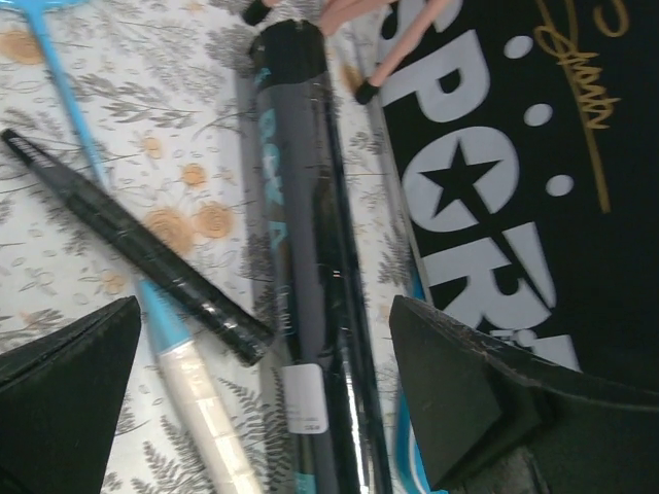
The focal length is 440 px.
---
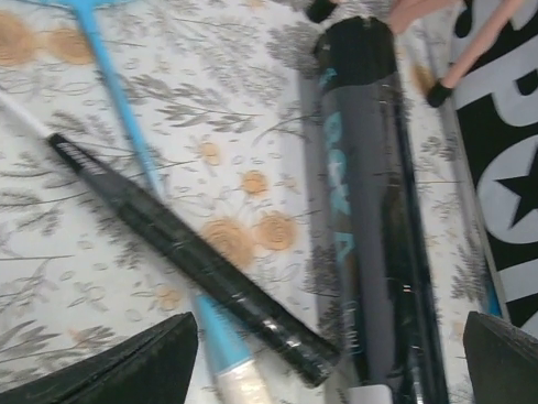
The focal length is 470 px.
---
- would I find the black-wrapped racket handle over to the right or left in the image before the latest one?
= left
